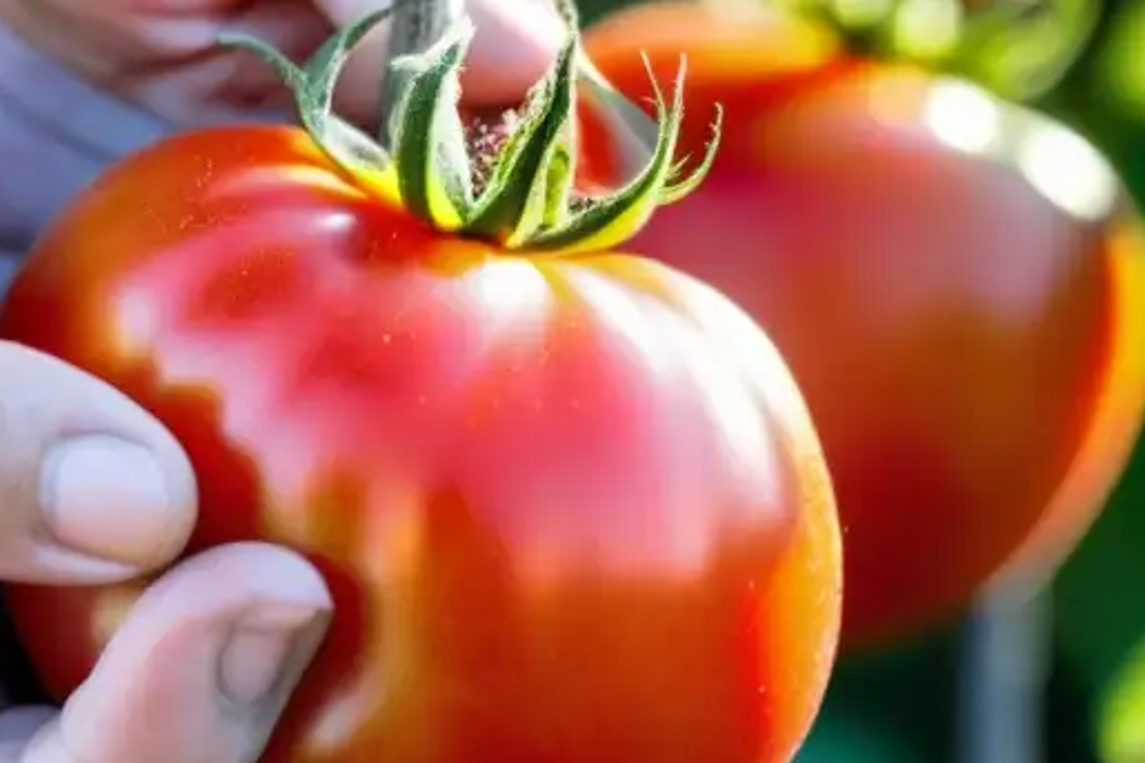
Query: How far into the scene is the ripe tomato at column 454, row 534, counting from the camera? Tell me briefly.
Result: The camera is 0.499 meters from the ripe tomato at column 454, row 534.
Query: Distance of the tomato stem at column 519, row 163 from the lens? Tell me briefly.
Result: Approximately 0.513 meters.
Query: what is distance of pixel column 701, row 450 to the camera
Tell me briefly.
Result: Around 0.505 meters.
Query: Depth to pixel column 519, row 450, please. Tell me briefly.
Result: Depth: 0.500 meters.
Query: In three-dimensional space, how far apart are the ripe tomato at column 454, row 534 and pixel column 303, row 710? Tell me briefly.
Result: The distance is about 0.026 meters.
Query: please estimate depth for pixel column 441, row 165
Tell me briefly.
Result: Estimated at 0.520 meters.
